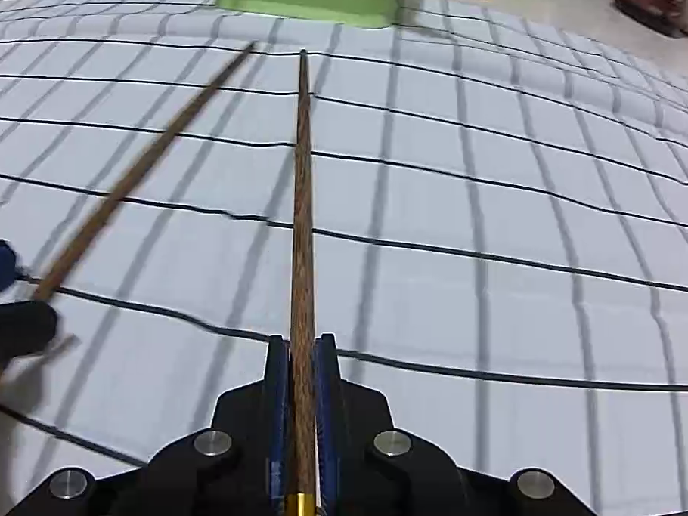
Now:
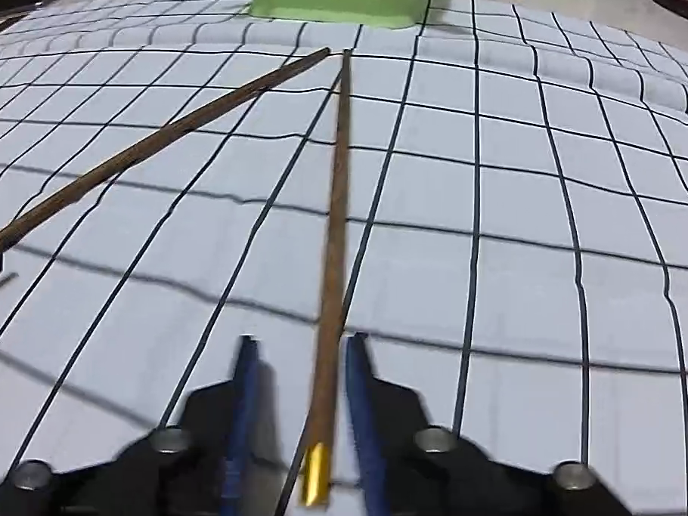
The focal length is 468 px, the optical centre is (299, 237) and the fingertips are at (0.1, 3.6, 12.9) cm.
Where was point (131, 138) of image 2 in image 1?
[104, 141]
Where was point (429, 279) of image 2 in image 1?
[428, 300]
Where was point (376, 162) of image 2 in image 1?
[369, 174]
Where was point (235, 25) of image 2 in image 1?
[205, 17]
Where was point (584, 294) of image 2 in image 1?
[580, 314]
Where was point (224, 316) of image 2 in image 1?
[227, 349]
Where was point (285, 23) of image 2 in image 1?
[258, 18]
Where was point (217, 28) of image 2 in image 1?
[185, 20]
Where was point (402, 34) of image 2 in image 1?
[379, 35]
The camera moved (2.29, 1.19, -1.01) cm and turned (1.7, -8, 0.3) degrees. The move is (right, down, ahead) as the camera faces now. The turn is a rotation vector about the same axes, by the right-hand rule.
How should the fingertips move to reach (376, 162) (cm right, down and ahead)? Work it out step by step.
Same point in image 1: (369, 174)
Lens distortion: small
Without the rotation = (369, 174) rotated by (-1.7, 8, -0.3) degrees = (437, 186)
Shift in x = 437 - 376 = 61 px
Pixels from centre = 437 - 299 = 138 px
Depth = (focal length · move right - pixels from centre · move ahead) / shift = (468 · 2.29 - 138 · (-1.01)) / 61 = (1071.72 - (-139.38)) / 61 = 1211.1 / 61 = 19.9 cm
Right of the camera = (x - centre x) · depth / focal length = (376 - 299) · 19.9 / 468 = 3.3 cm
Down from the camera = (y - centre y) · depth / focal length = (162 - 237) · 19.9 / 468 = -3.2 cm
Offset = (right, down, depth) - fingertips = (3.3, -3.2, 19.9) - (0.1, 3.6, 12.9) = (3.2, -6.8, 7.0) cm
Between the fingers? no
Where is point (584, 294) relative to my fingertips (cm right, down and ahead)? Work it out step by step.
Same point in image 1: (580, 314)
Lens distortion: too large to triangulate
Estimated depth ≈ 13.7 cm
Right of the camera ≈ 9.7 cm
Down from the camera ≈ 2.0 cm
Offset = (right, down, depth) - fingertips = (9.7, 2.0, 13.7) - (0.1, 3.6, 12.9) = (9.6, -1.6, 0.8) cm
Between the fingers? no
